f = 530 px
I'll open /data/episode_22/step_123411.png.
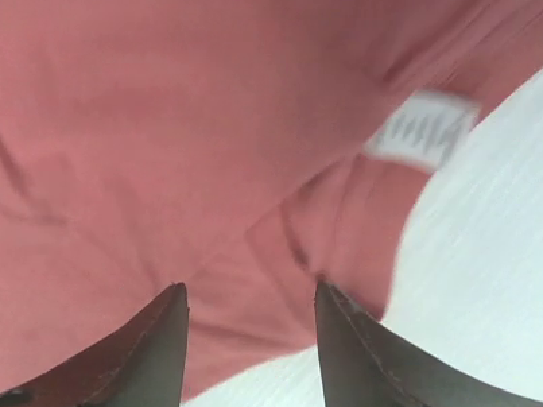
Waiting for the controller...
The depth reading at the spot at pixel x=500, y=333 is 24.1 cm.
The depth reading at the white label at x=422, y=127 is 18.8 cm.
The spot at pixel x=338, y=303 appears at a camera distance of 12.3 cm.
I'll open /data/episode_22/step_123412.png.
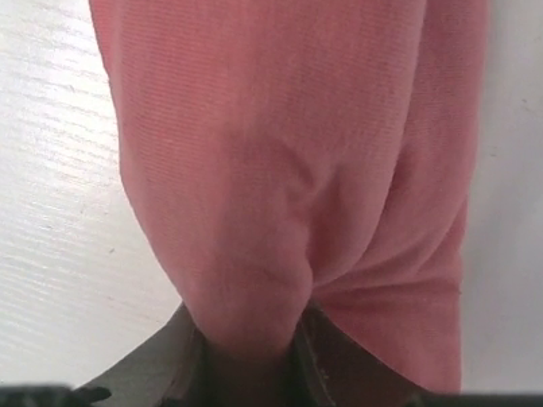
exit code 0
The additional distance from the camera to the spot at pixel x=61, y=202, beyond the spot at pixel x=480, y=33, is 5.6 cm.
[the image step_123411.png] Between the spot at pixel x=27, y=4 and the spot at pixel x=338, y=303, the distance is 14.9 cm.
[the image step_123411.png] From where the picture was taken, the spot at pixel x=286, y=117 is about 19.2 cm away.
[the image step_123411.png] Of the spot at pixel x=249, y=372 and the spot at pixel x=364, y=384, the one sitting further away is the spot at pixel x=249, y=372.
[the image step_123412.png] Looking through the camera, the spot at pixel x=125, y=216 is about 17.6 cm away.
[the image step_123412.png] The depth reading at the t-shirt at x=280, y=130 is 9.0 cm.
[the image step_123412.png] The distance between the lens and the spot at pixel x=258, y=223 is 9.4 cm.
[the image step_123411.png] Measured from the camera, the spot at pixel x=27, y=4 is 18.2 cm away.
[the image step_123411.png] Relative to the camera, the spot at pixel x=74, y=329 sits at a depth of 28.8 cm.
